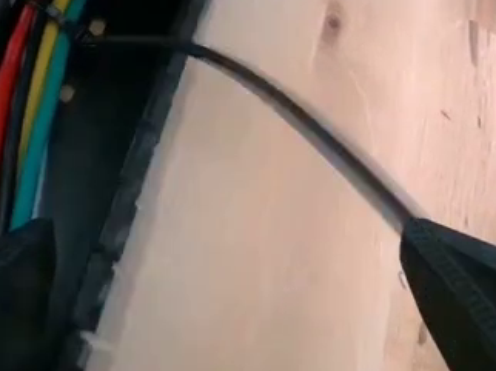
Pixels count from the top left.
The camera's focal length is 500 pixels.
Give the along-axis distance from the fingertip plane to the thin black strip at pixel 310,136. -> 7.2 centimeters
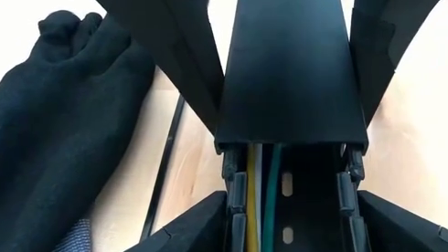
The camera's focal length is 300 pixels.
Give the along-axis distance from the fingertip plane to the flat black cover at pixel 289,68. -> 1.5 centimeters
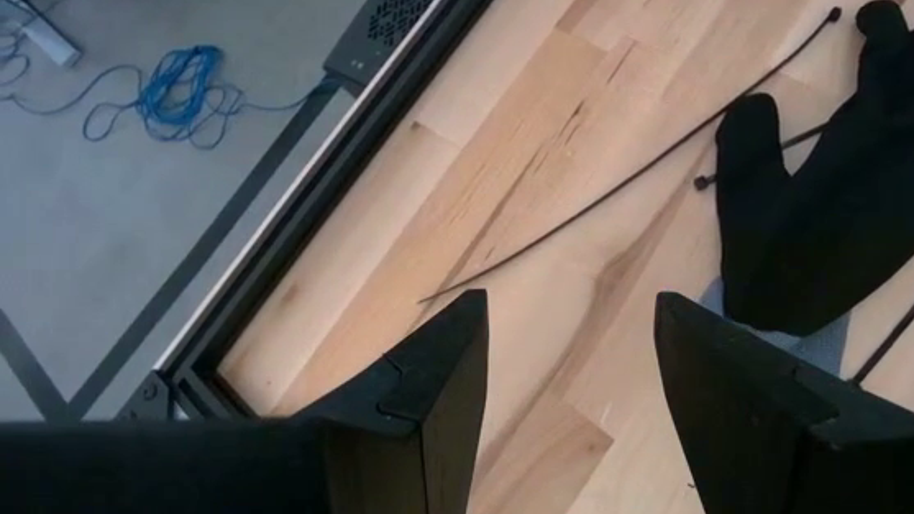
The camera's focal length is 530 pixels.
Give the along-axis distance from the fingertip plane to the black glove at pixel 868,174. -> 15.6 centimeters
